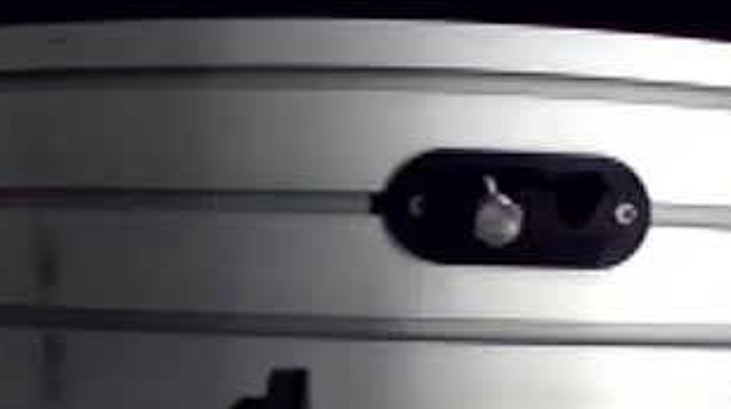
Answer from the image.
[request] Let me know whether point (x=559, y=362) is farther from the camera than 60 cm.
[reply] no
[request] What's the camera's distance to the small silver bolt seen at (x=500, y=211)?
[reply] ~30.6 cm
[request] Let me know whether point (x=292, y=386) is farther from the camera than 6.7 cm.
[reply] yes
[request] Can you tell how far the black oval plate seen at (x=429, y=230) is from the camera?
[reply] ~35.0 cm
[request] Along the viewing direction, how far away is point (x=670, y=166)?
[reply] ~35.7 cm
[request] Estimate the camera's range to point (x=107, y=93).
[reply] ~36.2 cm
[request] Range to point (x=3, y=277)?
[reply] ~36.4 cm
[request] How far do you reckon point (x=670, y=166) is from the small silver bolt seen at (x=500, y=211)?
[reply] ~9.6 cm
